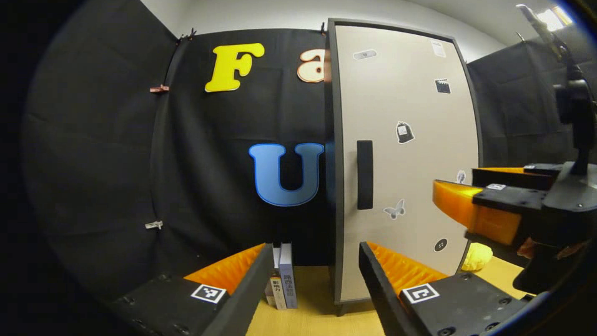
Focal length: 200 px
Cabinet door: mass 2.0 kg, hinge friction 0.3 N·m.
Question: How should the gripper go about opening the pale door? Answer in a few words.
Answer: Grip the black handle and pull gently.

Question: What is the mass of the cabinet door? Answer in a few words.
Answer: 2.0 kg

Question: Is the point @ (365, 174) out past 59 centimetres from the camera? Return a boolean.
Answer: False

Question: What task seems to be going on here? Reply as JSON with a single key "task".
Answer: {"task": "possibly reaching for the cabinet door handle to open the door"}

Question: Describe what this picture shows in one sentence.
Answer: A robot gripper with orange fingers faces a pale cabinet door with a black handle and stickers, in front of a black curtain decorated with colourful letters.

